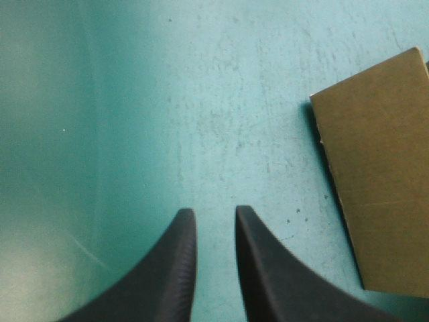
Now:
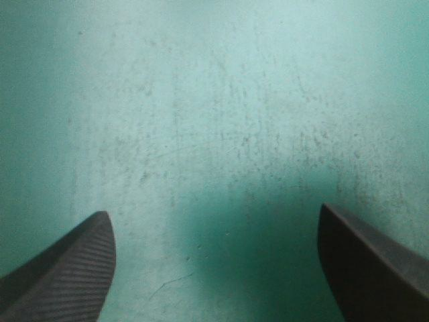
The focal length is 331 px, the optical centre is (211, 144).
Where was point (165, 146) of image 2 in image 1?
[256, 116]
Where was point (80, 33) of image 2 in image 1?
[171, 20]
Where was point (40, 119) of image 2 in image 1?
[145, 100]
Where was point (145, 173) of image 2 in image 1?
[240, 142]
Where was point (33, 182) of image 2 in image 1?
[145, 154]
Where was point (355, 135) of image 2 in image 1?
out of view
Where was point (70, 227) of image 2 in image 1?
[179, 192]
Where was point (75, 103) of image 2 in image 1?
[172, 84]
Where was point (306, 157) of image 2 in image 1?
hidden
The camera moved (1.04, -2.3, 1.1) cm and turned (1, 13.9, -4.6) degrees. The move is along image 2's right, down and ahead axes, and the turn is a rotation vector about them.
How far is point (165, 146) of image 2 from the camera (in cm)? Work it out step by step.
In image 1: (256, 116)
Lens distortion: small
Without the rotation = (256, 116) rotated by (-1, -13.9, 4.6) degrees = (177, 122)
Parallax in y = 122 - 146 = -24 px
Pixels from centre = 122 - 144 = -22 px
Depth = (focal length · move down - pixels from centre · move ahead) / parallax = (331 · (-2.3) - (-22) · 1.1) / (-24) = (-761.3 - (-24.2)) / (-24) = -737.1 / (-24) = 30.7 cm
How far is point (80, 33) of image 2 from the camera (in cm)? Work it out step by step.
In image 1: (171, 20)
Lens distortion: small
Without the rotation = (171, 20) rotated by (-1, -13.9, 4.6) degrees = (97, 13)
Parallax in y = 13 - 33 = -20 px
Pixels from centre = 13 - 144 = -131 px
Depth = (focal length · move down - pixels from centre · move ahead) / parallax = (331 · (-2.3) - (-131) · 1.1) / (-20) = (-761.3 - (-144.1)) / (-20) = -617.2 / (-20) = 30.9 cm
